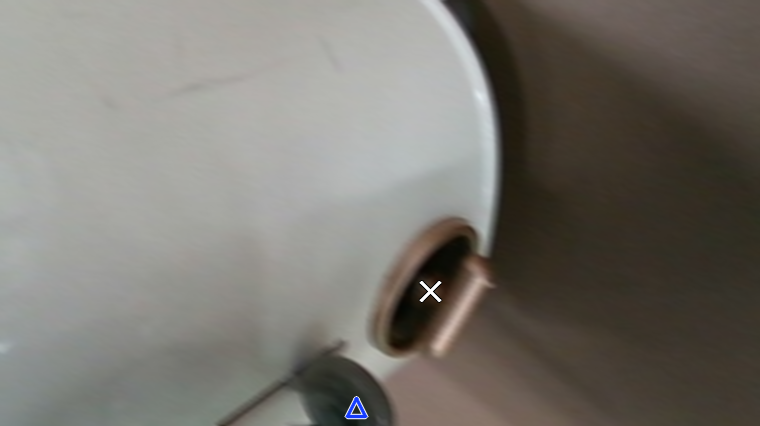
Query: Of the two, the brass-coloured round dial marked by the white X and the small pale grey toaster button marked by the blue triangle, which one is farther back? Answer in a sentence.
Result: It would be the brass-coloured round dial.
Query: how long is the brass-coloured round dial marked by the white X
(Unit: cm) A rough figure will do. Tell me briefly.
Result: 4 centimetres, roughly.
